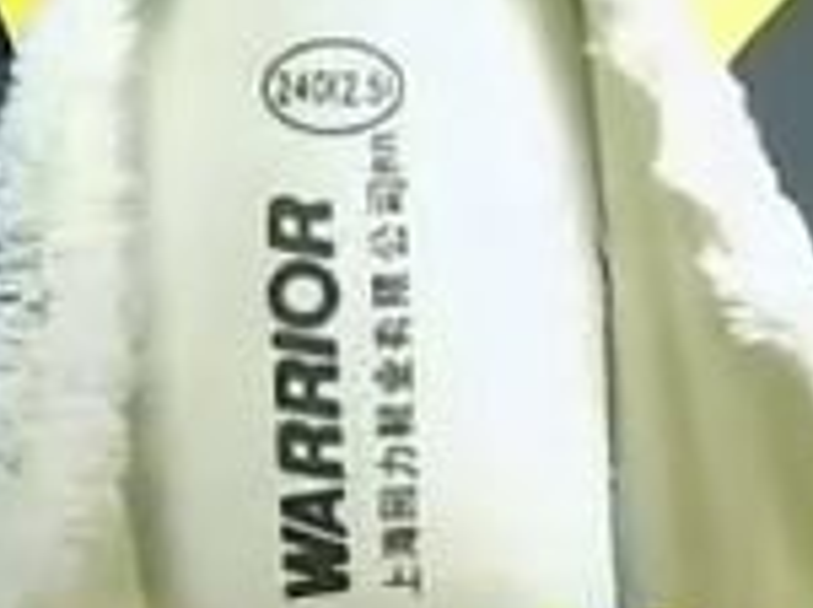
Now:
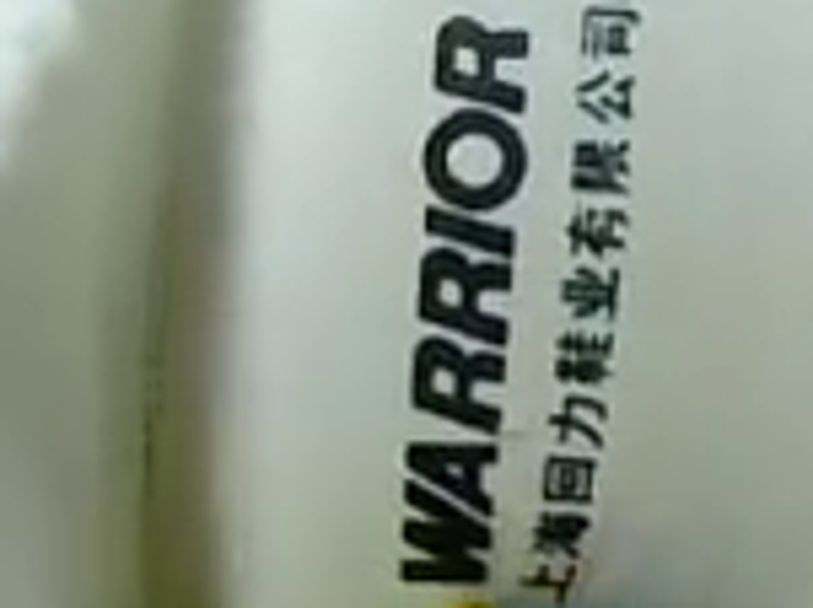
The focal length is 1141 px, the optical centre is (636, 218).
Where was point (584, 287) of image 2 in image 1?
[389, 373]
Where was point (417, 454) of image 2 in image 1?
[287, 504]
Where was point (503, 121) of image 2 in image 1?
[320, 265]
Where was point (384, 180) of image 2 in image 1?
[241, 316]
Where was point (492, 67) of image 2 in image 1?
[308, 228]
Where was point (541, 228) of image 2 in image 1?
[355, 336]
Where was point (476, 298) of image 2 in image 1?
[315, 389]
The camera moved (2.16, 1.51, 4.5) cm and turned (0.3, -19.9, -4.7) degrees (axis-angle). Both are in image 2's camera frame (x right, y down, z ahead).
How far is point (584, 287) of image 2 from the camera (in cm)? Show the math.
In image 1: (389, 373)
Lens distortion: small
Corrected for the turn = (389, 373) rotated by (-0.3, 19.9, 4.7) degrees = (778, 372)
Disparity in x = 778 - 584 = 194 px
Pixels from centre = 778 - 636 = 142 px
Depth = (focal length × move right - pixels from centre × move ahead) / disparity = (1141 × 2.16 - 142 × 4.5) / 194 = (2464.56 - 639) / 194 = 1825.56 / 194 = 9.4 cm
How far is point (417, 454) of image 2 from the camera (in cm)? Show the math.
In image 1: (287, 504)
Lens distortion: too large to triangulate
Depth ≈ 9.8 cm
